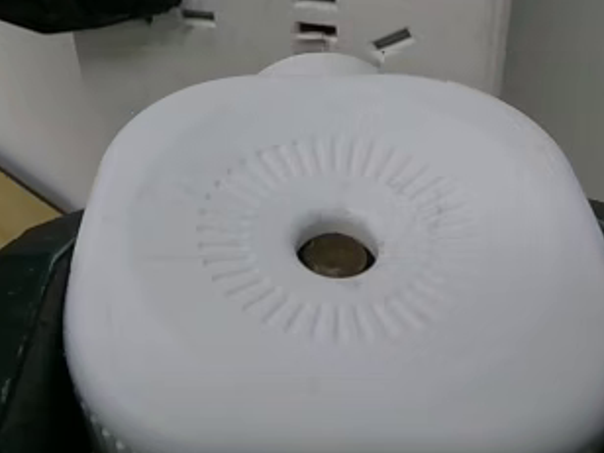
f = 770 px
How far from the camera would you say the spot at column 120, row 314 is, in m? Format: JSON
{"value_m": 0.070}
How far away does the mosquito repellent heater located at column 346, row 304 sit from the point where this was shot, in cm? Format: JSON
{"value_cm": 7.3}
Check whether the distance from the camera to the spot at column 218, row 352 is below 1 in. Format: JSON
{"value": false}
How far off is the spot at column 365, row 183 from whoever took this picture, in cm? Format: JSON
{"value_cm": 8.5}
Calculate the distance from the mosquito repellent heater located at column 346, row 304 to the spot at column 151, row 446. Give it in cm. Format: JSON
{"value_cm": 2.1}
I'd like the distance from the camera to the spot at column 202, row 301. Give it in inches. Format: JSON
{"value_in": 2.8}
